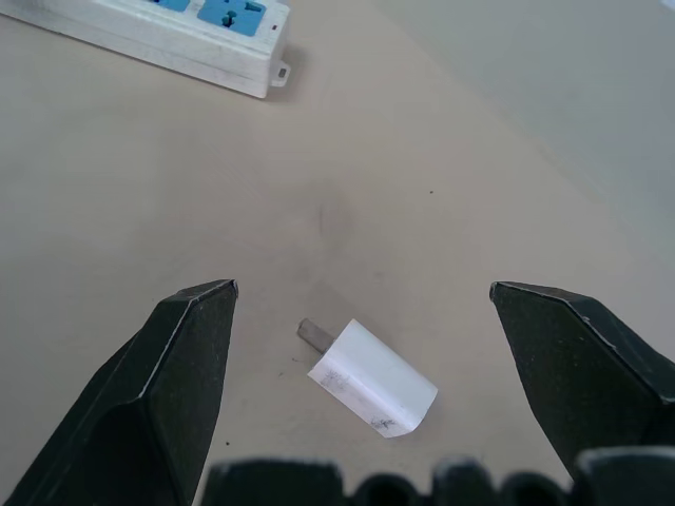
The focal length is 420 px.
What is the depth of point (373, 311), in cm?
21.0
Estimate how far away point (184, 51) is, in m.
0.230
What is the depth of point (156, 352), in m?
0.064
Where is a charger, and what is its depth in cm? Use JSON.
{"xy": [371, 381], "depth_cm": 16.4}
